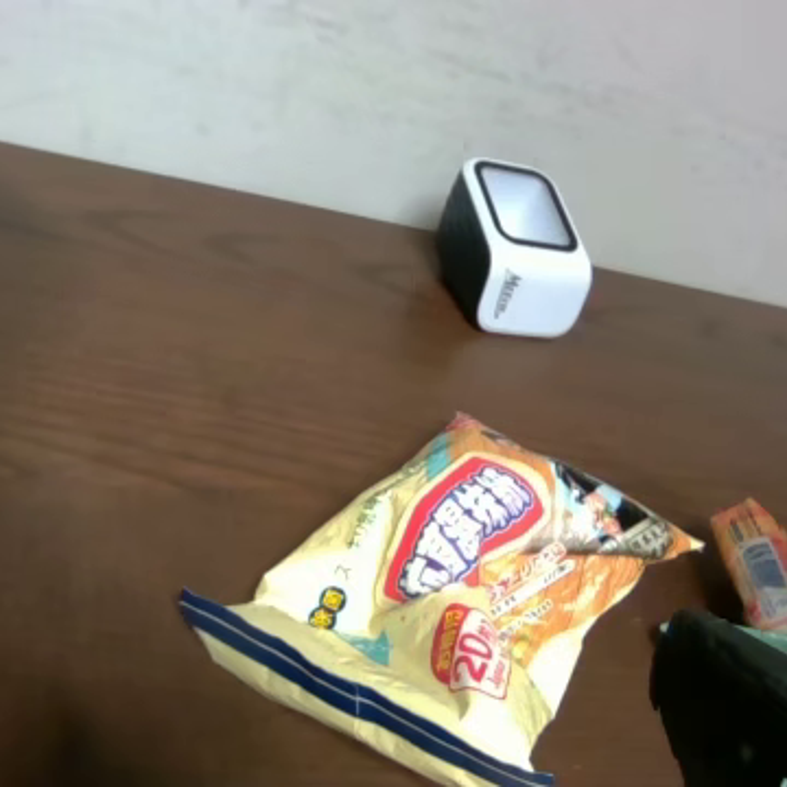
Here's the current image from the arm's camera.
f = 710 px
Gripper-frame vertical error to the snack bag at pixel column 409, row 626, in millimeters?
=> down 114
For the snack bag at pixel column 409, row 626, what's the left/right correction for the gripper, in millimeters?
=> right 36
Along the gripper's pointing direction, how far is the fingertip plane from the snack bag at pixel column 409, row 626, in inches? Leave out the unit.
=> 4.8
